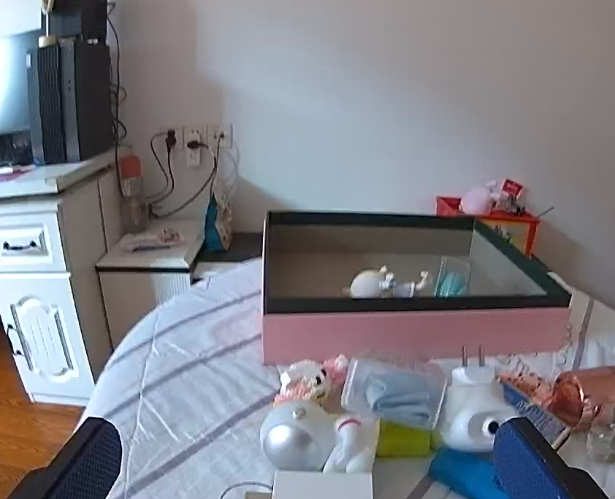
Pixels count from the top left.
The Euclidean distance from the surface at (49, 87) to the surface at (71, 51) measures 12 cm.
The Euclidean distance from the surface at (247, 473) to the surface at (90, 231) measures 113 cm.
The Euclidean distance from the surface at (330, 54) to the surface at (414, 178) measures 52 cm.
